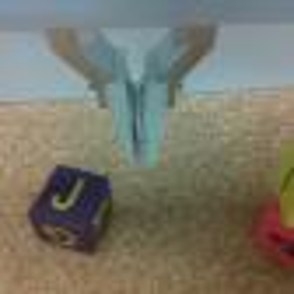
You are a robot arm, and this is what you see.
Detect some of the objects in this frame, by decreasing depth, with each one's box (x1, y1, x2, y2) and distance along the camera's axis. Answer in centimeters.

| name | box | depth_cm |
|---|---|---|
| red letter cube | [256, 200, 294, 266] | 20.3 |
| purple letter cube | [28, 164, 112, 252] | 19.7 |

